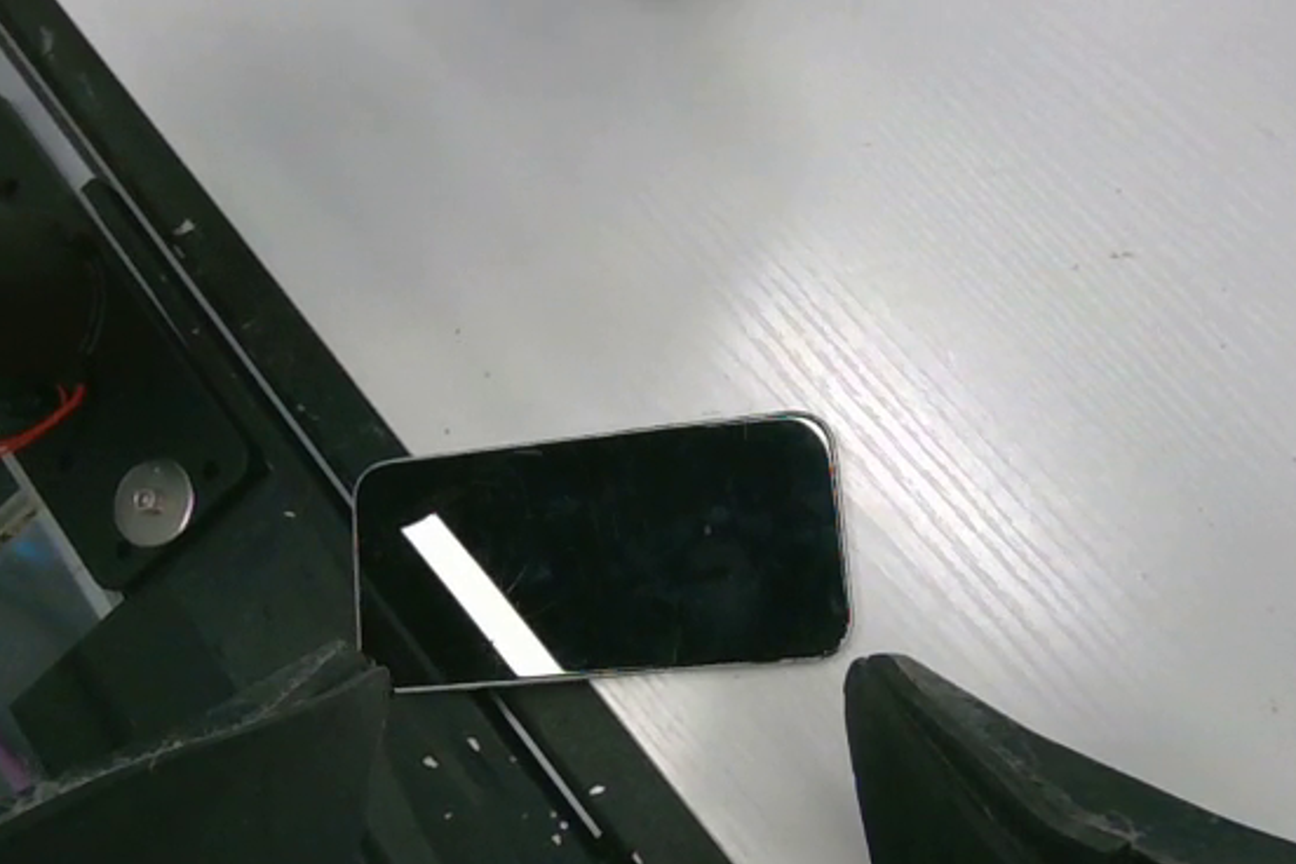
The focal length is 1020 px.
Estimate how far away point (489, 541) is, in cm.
30.8
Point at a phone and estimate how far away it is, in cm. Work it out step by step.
Pixel: (611, 552)
Edge pixels: (358, 579), (840, 531)
Span in the image = √((840 − 358)² + (579 − 531)²) = 484 px
Real span ≈ 14.8 cm
Distance from the camera = focal length × real span / span in the image = 1020 × 14.8 / 484 = 31.2 cm
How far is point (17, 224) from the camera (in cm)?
30.9
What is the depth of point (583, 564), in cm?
30.0
